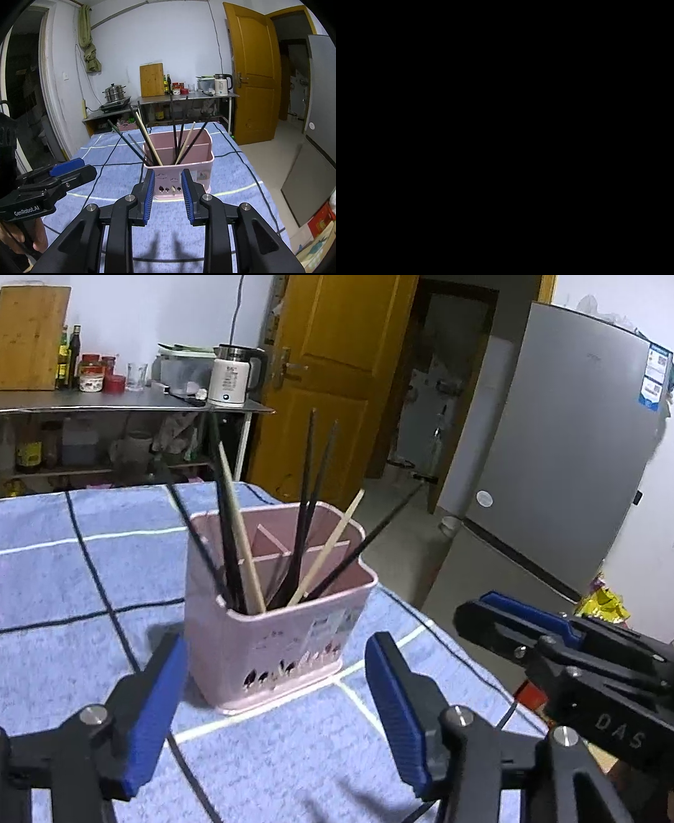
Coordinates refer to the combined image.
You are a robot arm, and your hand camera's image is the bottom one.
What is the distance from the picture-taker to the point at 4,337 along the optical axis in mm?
849

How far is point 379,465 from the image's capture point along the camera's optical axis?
3524 mm

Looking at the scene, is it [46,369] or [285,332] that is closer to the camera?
[46,369]

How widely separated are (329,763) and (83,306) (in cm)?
168.8

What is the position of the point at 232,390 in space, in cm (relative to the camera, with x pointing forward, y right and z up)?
(127.3, -36.9, 58.4)

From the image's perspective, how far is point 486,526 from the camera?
1.171 m

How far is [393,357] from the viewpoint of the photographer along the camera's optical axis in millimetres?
1901

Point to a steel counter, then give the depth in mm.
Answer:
(106, 407), 982 mm

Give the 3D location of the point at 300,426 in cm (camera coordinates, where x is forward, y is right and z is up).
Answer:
(170.5, -15.7, 56.7)

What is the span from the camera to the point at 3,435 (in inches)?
37.38

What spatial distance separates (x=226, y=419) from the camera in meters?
1.686

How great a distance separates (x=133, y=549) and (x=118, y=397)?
1.035 meters

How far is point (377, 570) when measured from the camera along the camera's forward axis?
207.7 cm

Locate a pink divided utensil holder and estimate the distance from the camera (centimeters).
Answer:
(274, 631), 26.8 centimeters

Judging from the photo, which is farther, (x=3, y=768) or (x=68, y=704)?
(x=68, y=704)

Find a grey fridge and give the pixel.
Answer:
[566,438]

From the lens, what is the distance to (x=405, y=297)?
5.640 ft

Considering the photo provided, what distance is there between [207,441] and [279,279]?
927 mm

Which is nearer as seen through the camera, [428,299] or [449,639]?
[449,639]

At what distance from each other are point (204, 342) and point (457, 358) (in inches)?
103.82
